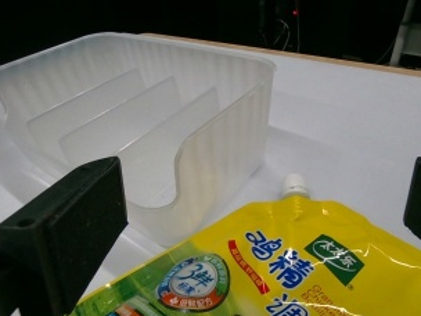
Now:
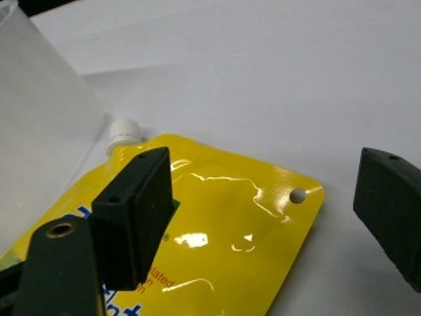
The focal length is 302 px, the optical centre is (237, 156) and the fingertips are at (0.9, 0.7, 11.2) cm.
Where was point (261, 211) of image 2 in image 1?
out of view
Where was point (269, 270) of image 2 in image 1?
out of view
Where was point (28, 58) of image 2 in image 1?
[262, 105]
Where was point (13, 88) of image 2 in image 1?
[248, 121]
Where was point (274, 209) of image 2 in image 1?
out of view
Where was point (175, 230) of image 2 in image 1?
[359, 285]
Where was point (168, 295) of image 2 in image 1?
out of view
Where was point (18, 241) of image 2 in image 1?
[199, 238]
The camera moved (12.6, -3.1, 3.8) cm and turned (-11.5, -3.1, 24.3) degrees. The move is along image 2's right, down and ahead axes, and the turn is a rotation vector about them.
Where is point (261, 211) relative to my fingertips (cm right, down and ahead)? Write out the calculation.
Same point in image 1: out of view, so can't triangulate
Depth ≈ 13.0 cm
Right of the camera = (x - centre x) * depth / focal length = (261 - 237) * 13.0 / 302 = 1.0 cm
Down from the camera = (y - centre y) * depth / focal length = (211 - 156) * 13.0 / 302 = 2.4 cm
From the fingertips = (right, down, depth) - fingertips = (1.0, 2.4, 13.0) - (0.9, 0.7, 11.2) = (0.1, 1.7, 1.8) cm
Would closing now pinch that exact spot? no
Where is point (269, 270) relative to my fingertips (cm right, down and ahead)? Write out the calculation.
Same point in image 1: out of view, so can't triangulate
Depth ≈ 11.9 cm
Right of the camera = (x - centre x) * depth / focal length = (269 - 237) * 11.9 / 302 = 1.3 cm
Down from the camera = (y - centre y) * depth / focal length = (270 - 156) * 11.9 / 302 = 4.5 cm
From the fingertips = (right, down, depth) - fingertips = (1.3, 4.5, 11.9) - (0.9, 0.7, 11.2) = (0.4, 3.8, 0.7) cm
Would closing now pinch that exact spot? no
